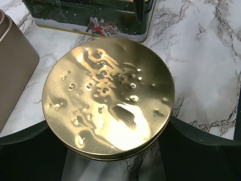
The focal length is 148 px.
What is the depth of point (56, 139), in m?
0.104
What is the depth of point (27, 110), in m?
0.157
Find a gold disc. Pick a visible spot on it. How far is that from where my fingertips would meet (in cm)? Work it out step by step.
Where the fingertips would meet: pixel (115, 111), depth ≈ 14.9 cm
Gold disc: pixel (109, 99), depth ≈ 8.7 cm
Forward = object depth − fingertip depth = 8.7 − 14.9 = -6.2 cm
Right of the fingertips ≈ -0.1 cm
Down from the fingertips ≈ -1.4 cm
Straight-line distance = √(forward² + right² + down²) = √((-6.2)² + (-0.1)² + (-1.4)²) = 6.4 cm
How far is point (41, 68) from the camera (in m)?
0.182
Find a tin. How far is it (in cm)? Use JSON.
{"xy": [90, 19], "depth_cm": 18.1}
